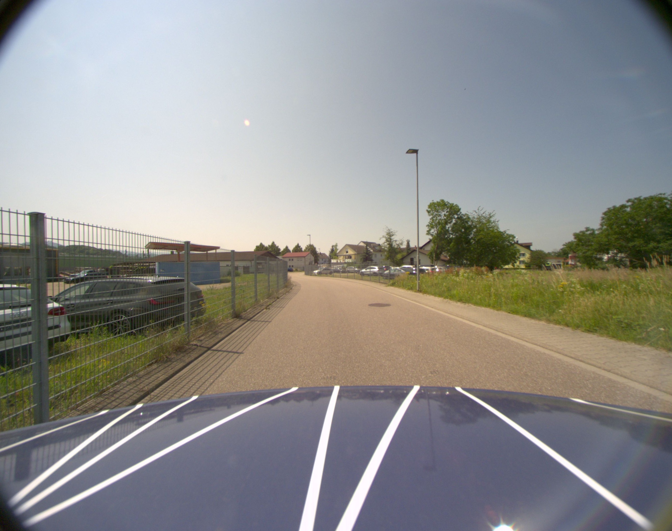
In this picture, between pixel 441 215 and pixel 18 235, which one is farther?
pixel 441 215

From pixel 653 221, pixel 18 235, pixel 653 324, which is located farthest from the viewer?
pixel 653 221

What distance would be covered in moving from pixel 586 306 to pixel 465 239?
51.2 metres

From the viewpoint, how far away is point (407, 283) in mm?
15864

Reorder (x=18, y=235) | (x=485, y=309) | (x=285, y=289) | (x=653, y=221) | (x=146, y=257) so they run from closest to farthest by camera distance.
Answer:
(x=18, y=235), (x=146, y=257), (x=485, y=309), (x=285, y=289), (x=653, y=221)

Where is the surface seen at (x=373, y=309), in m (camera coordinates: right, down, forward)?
(1.39, 1.56, 8.93)

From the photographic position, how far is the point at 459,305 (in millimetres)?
8835

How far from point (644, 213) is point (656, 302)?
45725 millimetres

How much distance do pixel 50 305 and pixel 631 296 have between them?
9.77m

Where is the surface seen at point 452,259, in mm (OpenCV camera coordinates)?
(25790, -1975, 52682)

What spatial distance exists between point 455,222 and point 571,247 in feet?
65.5

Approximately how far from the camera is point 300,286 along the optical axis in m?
20.0

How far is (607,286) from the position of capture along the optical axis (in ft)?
20.1

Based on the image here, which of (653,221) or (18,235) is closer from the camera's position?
(18,235)

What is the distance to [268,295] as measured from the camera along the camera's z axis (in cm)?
1202

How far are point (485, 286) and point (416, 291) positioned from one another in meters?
4.33

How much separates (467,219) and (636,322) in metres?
51.3

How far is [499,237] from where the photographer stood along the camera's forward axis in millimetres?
47067

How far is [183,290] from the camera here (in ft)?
15.4

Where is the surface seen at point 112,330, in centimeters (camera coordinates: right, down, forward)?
(-293, 81, 308)

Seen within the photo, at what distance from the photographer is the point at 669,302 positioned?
177 inches

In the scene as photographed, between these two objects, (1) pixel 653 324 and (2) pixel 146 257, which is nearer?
(2) pixel 146 257

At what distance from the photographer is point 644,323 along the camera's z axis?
4.28 m
